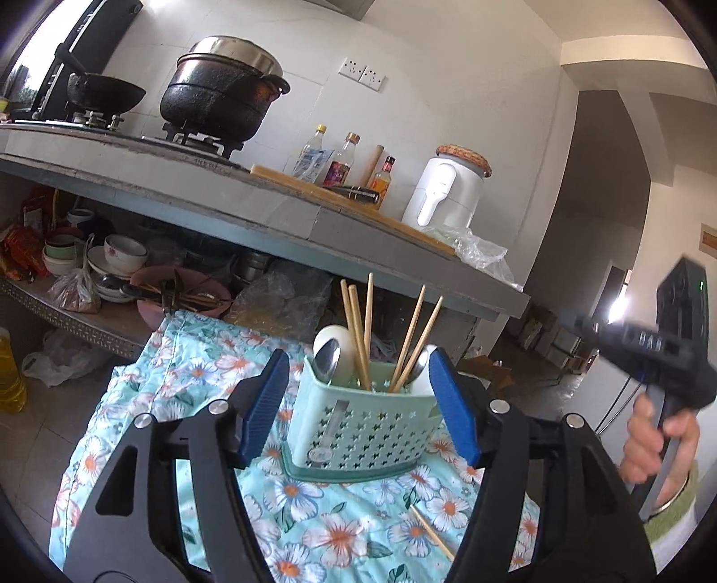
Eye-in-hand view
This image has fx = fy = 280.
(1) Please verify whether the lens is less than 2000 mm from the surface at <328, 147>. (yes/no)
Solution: Yes
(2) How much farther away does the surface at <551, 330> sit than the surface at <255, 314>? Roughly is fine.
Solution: Just about 2891 mm.
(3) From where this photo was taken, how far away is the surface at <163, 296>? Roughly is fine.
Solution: It's about 496 mm away.
